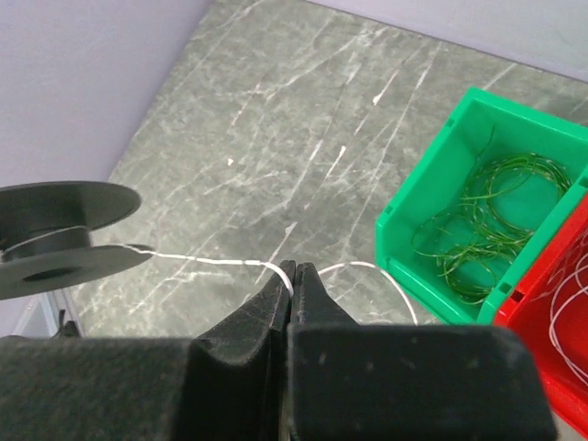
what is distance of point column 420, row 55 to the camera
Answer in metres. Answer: 0.460
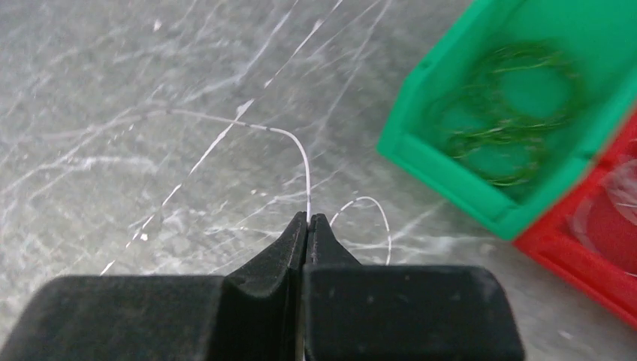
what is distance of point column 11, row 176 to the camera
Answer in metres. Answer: 0.383
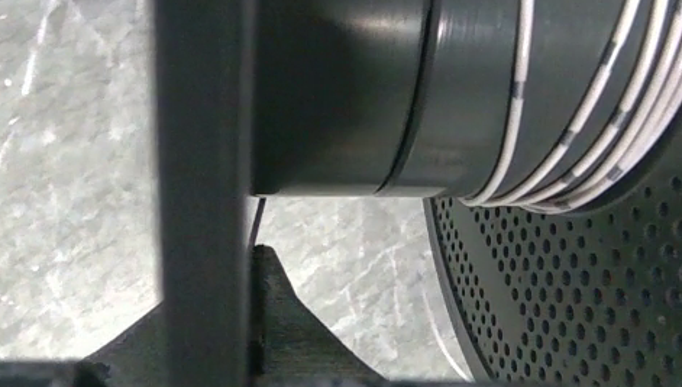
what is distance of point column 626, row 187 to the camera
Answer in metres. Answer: 0.106
